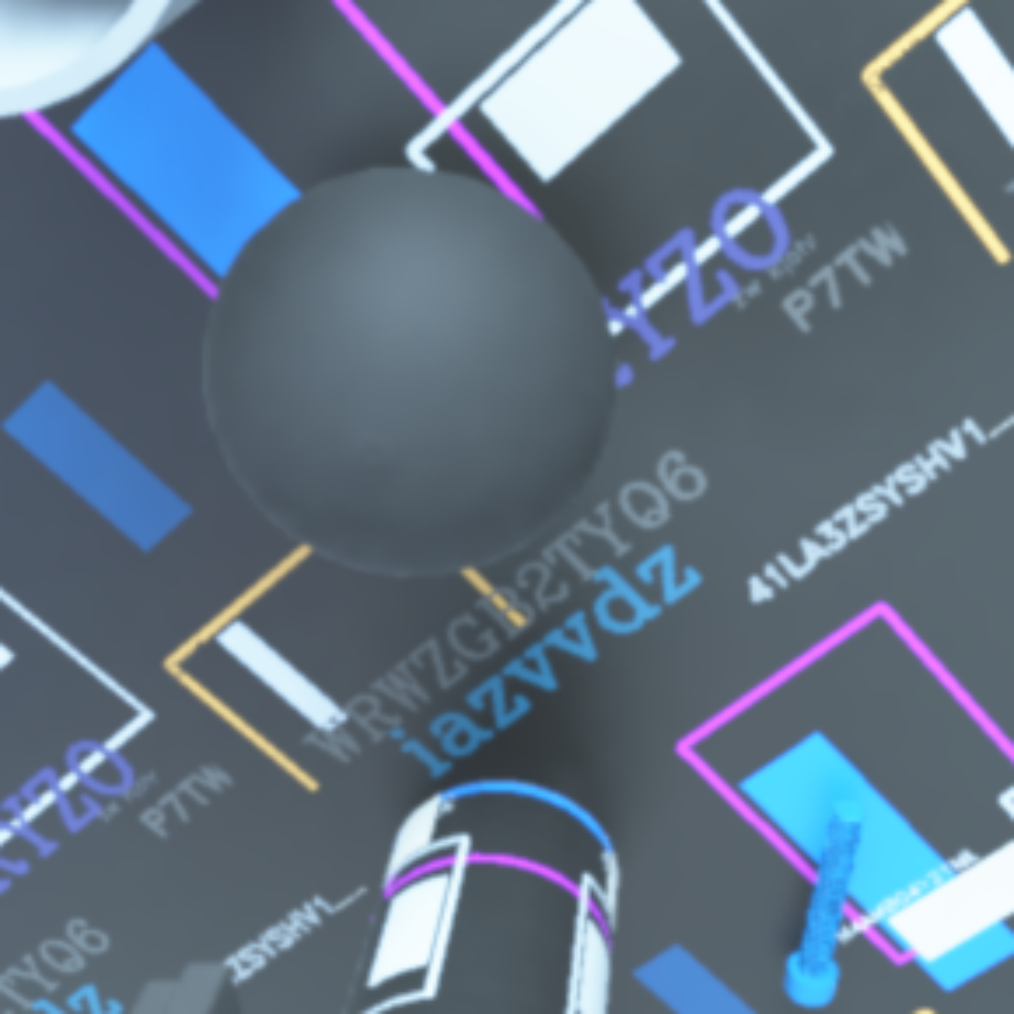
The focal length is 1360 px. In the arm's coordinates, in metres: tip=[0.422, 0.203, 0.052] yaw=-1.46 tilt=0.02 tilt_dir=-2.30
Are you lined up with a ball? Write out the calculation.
Ball: at (410, 372)
Spot straight below the gripper: (679, 524)
Error right in the image ≈ -0.037 m
Error up in the image ≈ 0.058 m
Image right, in the arm's axes = (cos(yaw), sin(yaw)) = (cos(-1.46), sin(-1.46)) = (0.111, -0.994)
Image up, in the arm's axes = (-sin(yaw), cos(yaw)) = (0.994, 0.111)
Move = error right × image right + error up × image up = -0.037 × (0.111, -0.994) + 0.058 × (0.994, 0.111) = (0.054, 0.043) m
Target = tip + move = (0.422, 0.203) + (0.054, 0.043) = (0.476, 0.246) m
Distance to move = √(0.054² + 0.043²) = 0.069 m
Lined up (within 0.02 m)? 0.069 ≥ 0.02, so no
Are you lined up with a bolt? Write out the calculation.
Bolt: at (826, 910)
Spot straight below the gripper: (679, 524)
Error right in the image ≈ 0.030 m
Error up in the image ≈ -0.098 m
Image right, in the arm's axes = (cos(yaw), sin(yaw)) = (cos(-1.46), sin(-1.46)) = (0.111, -0.994)
Image up, in the arm's axes = (-sin(yaw), cos(yaw)) = (0.994, 0.111)
Move = error right × image right + error up × image up = 0.030 × (0.111, -0.994) + (-0.098) × (0.994, 0.111) = (-0.094, -0.041) m
Target = tip + move = (0.422, 0.203) + (-0.094, -0.041) = (0.328, 0.162) m
Distance to move = √((-0.094)² + (-0.041)²) = 0.103 m
Lined up (within 0.02 m)? 0.103 ≥ 0.02, so no
